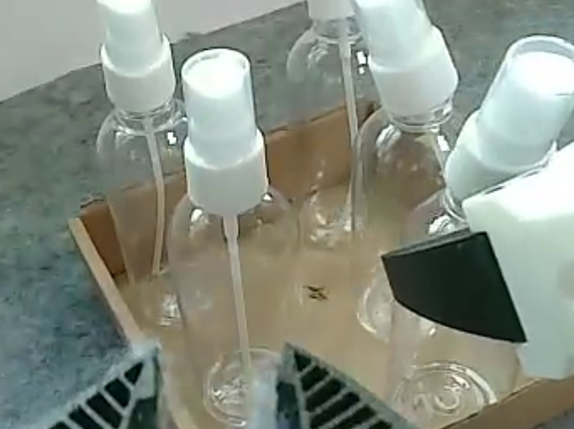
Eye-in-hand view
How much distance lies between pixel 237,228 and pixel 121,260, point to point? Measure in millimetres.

It's about 119 mm.

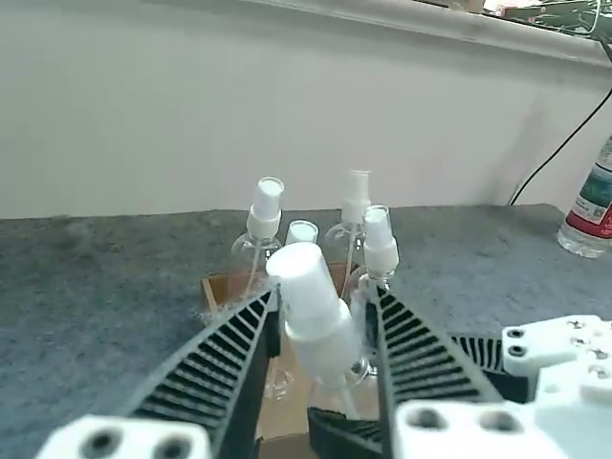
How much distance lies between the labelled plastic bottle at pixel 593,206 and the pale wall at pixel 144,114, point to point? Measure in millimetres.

It's about 577 mm.

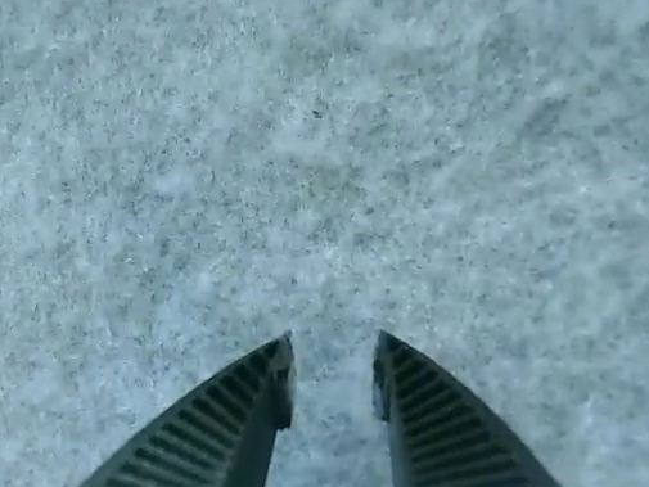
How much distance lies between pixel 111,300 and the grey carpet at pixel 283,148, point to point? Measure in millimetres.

It's about 61 mm.

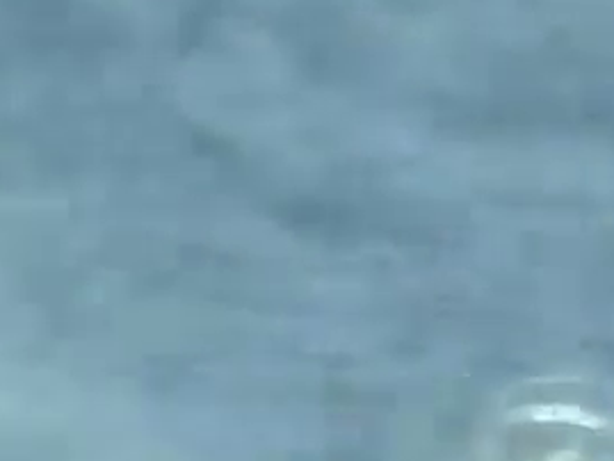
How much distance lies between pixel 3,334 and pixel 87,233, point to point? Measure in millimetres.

It's about 16 mm.

